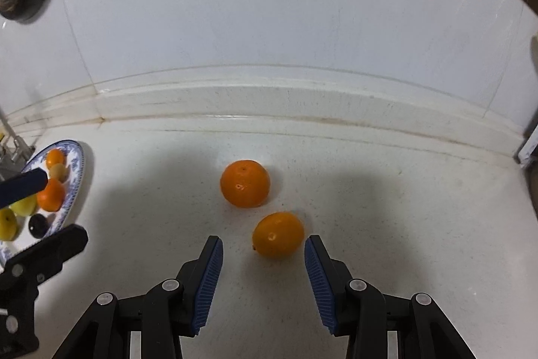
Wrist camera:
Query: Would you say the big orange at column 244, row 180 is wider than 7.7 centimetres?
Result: nope
